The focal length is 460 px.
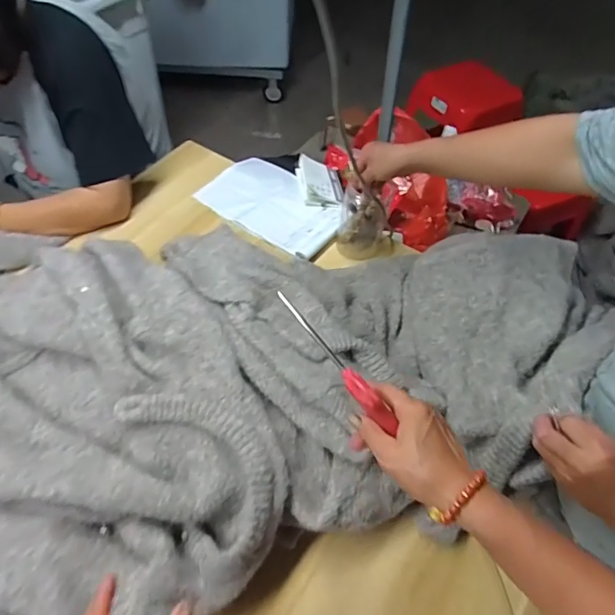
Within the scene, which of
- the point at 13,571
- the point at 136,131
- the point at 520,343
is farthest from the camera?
the point at 136,131

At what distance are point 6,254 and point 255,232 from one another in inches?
17.49

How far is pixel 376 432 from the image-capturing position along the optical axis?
16.81 inches

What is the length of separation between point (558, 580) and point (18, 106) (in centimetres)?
106.2

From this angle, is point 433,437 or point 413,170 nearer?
point 433,437

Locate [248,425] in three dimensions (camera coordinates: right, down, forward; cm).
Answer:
(-7.1, 14.1, 55.4)

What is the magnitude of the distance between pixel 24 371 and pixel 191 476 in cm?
26.0

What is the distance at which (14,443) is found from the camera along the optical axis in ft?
1.86

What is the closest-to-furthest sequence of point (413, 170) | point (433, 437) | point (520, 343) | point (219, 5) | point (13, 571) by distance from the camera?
point (433, 437)
point (13, 571)
point (520, 343)
point (413, 170)
point (219, 5)

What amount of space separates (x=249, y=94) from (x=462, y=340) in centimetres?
201.6

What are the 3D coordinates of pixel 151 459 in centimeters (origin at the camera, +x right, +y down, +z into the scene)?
(-18.9, 18.4, 56.0)

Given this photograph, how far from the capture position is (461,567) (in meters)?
0.59

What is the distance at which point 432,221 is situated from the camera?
1.06 m

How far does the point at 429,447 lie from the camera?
0.39 metres

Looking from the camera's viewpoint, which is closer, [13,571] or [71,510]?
[13,571]

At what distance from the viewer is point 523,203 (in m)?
1.18

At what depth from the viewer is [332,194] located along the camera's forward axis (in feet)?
3.19

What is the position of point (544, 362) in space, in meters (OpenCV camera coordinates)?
(0.322, 0.075, 0.629)

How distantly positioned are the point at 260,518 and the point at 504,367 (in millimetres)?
352

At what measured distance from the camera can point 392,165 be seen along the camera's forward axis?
2.339ft

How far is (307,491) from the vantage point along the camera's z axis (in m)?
0.56

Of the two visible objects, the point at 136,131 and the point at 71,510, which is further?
the point at 136,131

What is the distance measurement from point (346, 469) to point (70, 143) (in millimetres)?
753
